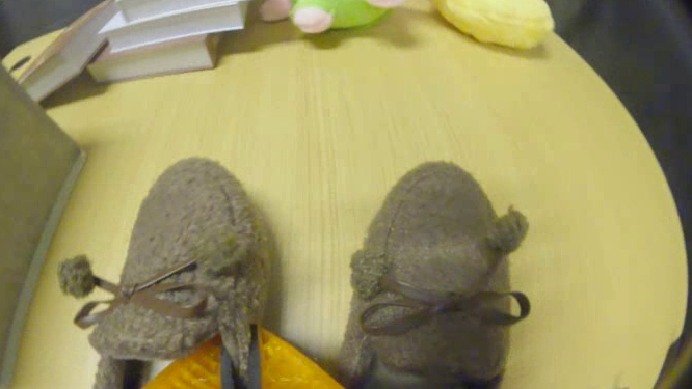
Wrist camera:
Question: Can you tell me whether the yellow plush at column 493, row 5 or the surface at column 335, row 348 is closer to the camera?
Answer: the surface at column 335, row 348

Question: Which is farther away in this picture, the surface at column 501, row 70 or the pale wooden tabletop at column 321, row 109?
Answer: the surface at column 501, row 70

Question: How far off is the surface at column 403, row 170 from whoever took this picture?
Answer: 25.8 cm

Question: Depth-wise, the surface at column 270, row 188 or the surface at column 211, row 100: which comes first?
Answer: the surface at column 270, row 188

